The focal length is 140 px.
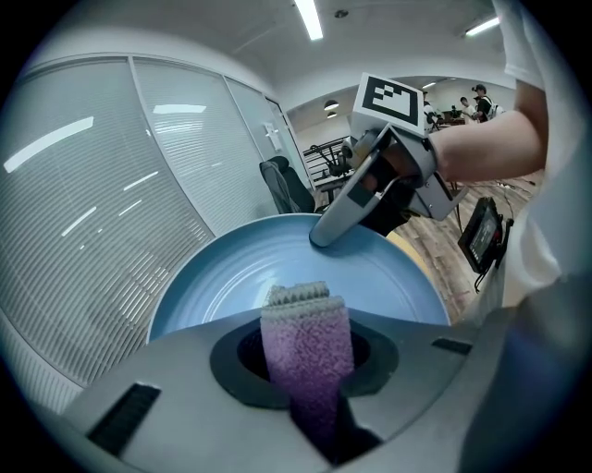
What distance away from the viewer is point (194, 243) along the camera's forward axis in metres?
0.716

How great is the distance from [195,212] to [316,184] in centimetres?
335.2

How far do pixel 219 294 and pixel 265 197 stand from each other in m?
1.466

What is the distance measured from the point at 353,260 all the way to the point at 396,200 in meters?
0.083

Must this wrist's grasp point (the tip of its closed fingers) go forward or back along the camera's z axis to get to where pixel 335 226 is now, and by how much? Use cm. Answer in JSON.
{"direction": "forward", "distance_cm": 2.2}

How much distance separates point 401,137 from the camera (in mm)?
85

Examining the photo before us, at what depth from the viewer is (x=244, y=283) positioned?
136 mm

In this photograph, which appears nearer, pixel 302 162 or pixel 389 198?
pixel 389 198

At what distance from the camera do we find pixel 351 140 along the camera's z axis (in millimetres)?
142

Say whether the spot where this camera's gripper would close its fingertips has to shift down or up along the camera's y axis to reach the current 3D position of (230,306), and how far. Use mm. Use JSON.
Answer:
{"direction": "down", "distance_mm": 20}

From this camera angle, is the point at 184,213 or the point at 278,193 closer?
the point at 184,213

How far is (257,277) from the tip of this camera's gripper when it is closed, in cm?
5.9

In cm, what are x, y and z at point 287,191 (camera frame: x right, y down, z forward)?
(-9.1, -37.1, 116.6)

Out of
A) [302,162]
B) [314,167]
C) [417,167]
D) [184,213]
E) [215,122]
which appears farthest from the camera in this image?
[314,167]

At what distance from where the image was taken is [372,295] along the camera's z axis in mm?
128

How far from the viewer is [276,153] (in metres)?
1.908

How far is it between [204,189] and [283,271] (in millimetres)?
962

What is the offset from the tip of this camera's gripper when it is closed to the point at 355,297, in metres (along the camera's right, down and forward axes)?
(0.052, 0.011, 0.021)

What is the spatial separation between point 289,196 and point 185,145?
0.869m

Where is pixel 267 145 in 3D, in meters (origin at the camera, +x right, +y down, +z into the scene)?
(-0.417, -1.241, 1.722)

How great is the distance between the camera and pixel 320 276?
5.64 inches

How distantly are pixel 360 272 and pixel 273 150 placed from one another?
2.187 m

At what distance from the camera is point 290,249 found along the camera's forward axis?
0.502 ft

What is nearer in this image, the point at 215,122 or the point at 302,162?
the point at 215,122

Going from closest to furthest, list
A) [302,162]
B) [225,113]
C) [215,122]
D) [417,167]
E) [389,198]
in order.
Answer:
1. [417,167]
2. [389,198]
3. [215,122]
4. [225,113]
5. [302,162]

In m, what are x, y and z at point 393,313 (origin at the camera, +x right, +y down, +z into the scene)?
(0.097, 0.081, 0.114)

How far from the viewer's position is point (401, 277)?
12.4 centimetres
